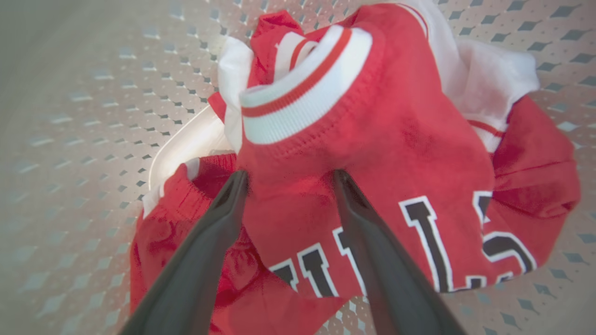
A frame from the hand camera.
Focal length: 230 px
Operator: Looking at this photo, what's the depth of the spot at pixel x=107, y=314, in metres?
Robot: 0.116 m
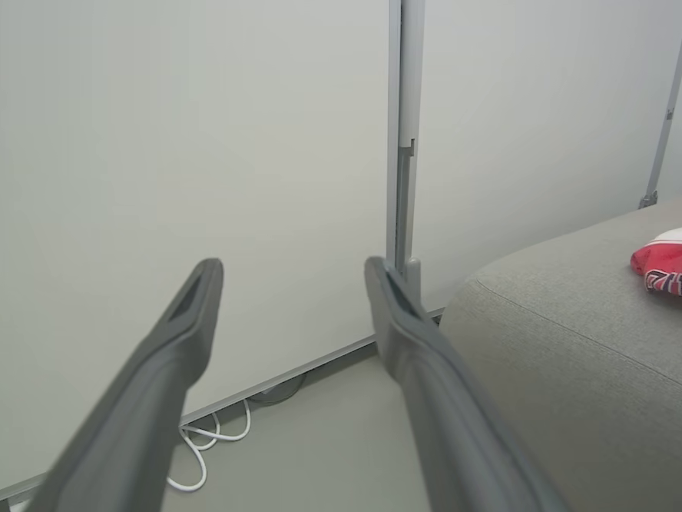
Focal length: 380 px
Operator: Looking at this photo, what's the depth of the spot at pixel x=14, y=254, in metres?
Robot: 0.449 m
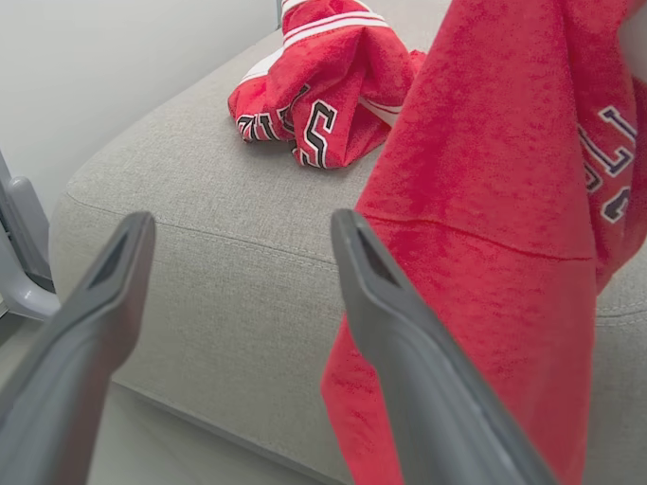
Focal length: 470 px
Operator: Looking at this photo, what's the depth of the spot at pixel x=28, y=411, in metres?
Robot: 0.060 m
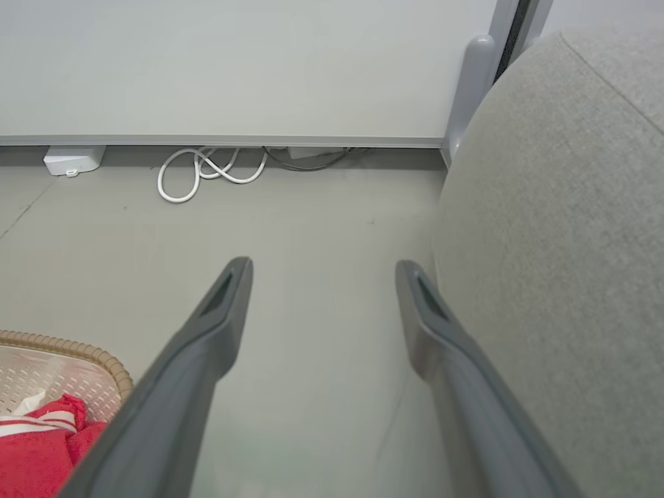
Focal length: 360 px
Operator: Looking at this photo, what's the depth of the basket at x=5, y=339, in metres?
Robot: 0.275 m
